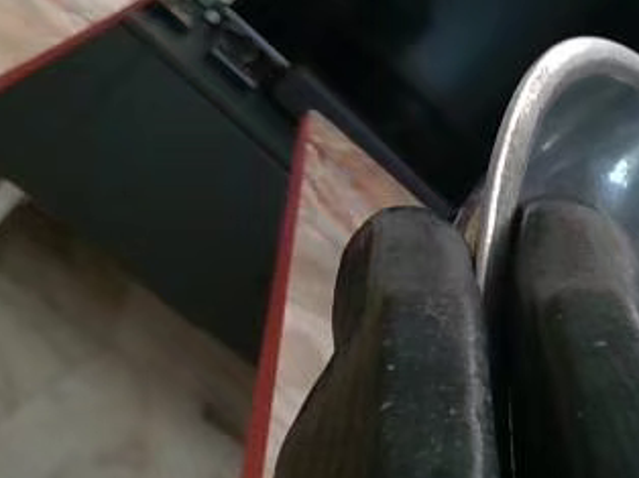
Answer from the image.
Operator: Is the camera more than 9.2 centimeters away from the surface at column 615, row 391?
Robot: no
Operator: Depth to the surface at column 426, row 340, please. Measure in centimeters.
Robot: 6.6 centimeters
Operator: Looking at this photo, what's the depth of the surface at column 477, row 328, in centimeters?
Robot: 7.1 centimeters
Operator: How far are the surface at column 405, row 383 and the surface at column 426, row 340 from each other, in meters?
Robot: 0.005 meters
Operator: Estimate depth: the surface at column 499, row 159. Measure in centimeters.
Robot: 10.3 centimeters
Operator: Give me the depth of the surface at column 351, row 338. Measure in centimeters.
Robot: 7.3 centimeters
